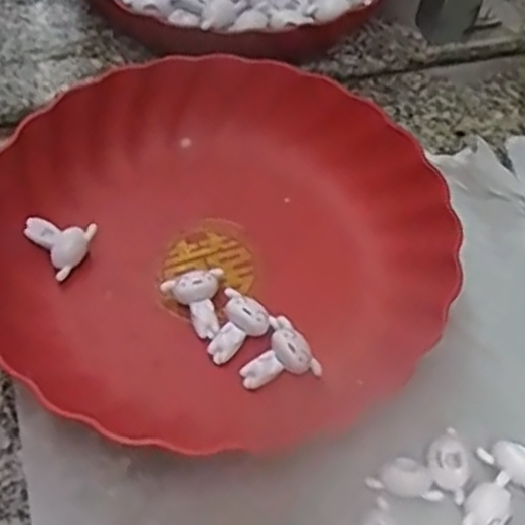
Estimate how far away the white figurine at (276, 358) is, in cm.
38.5
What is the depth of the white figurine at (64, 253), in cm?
42.6
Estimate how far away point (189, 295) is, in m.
0.392
